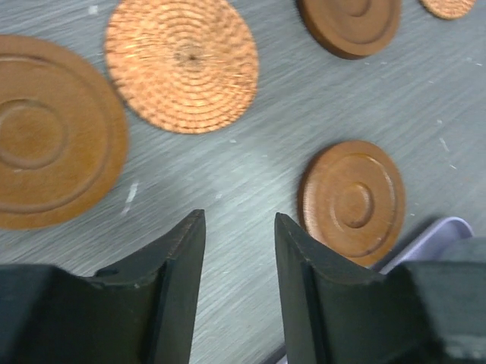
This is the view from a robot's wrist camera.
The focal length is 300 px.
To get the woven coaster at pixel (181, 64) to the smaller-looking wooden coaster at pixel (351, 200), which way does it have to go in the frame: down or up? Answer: down
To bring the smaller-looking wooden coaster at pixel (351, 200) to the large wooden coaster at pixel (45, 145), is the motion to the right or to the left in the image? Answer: left
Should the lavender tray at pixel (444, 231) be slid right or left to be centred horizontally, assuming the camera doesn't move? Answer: left
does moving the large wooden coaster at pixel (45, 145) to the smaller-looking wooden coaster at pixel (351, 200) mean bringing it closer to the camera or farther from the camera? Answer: farther
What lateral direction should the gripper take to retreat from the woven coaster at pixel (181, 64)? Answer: right
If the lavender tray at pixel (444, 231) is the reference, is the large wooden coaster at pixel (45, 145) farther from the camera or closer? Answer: closer
